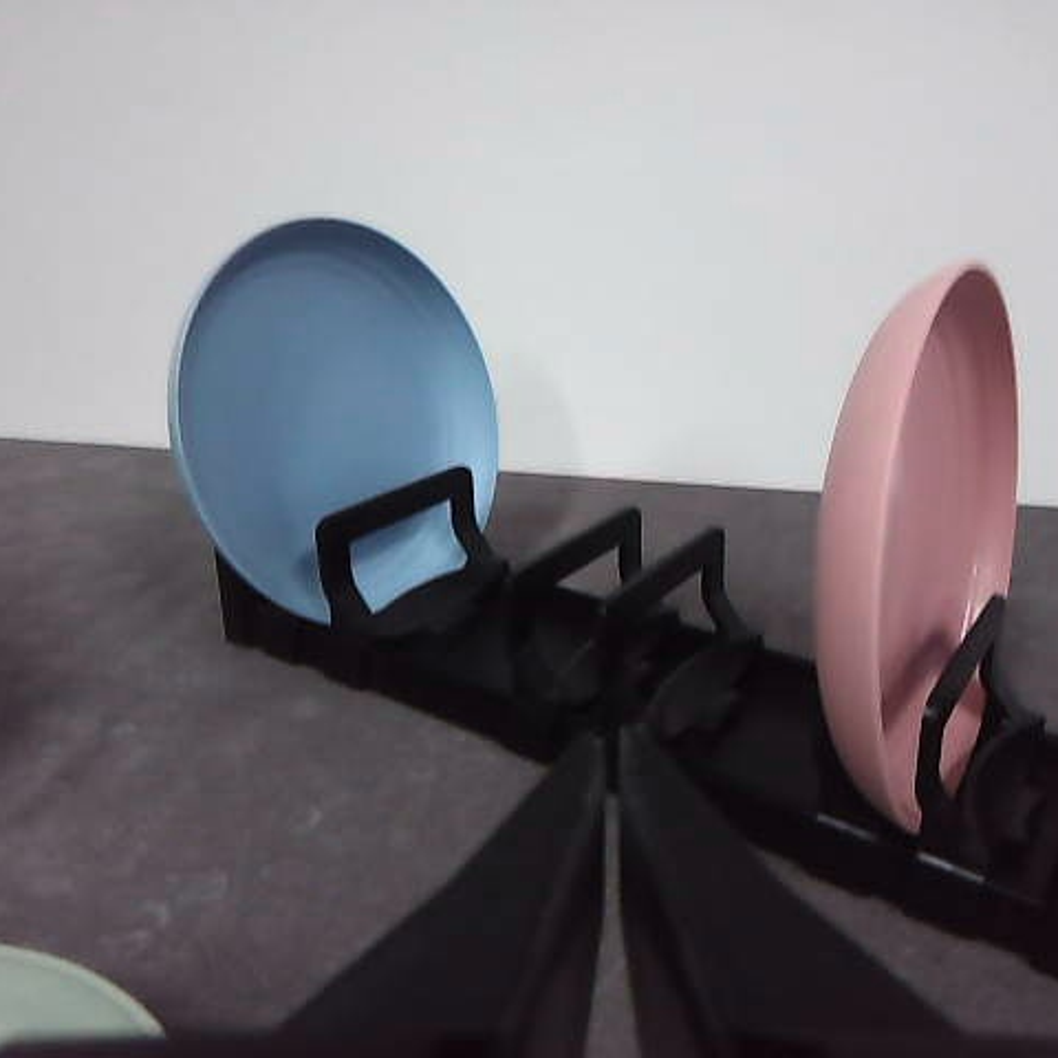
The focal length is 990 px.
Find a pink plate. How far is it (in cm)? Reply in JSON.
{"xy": [909, 532], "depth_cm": 38.5}
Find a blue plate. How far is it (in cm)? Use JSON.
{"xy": [336, 406], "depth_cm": 50.7}
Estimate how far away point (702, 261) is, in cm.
69.3
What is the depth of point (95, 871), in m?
0.347
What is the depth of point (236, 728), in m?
0.430
